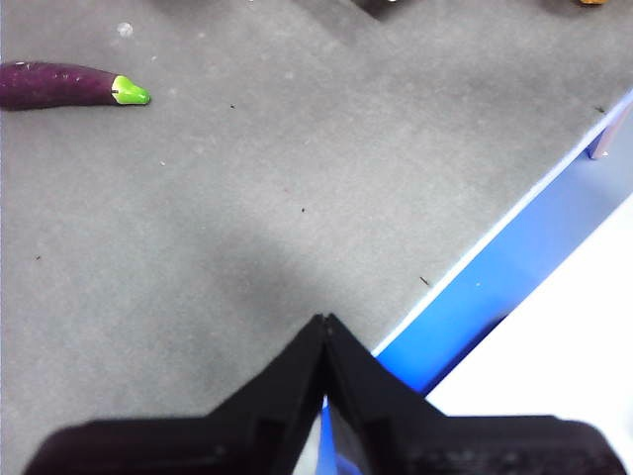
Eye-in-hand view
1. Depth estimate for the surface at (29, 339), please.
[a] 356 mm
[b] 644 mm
[a] 356 mm
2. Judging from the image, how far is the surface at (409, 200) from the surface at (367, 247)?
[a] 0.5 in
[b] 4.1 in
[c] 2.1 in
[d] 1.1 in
[c] 2.1 in
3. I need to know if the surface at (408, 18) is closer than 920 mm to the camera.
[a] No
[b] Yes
[b] Yes
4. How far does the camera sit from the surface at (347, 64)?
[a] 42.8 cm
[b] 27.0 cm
[a] 42.8 cm
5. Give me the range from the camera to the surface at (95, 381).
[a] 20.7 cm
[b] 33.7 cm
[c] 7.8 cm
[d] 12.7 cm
[b] 33.7 cm
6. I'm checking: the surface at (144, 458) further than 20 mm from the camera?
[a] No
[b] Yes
[b] Yes
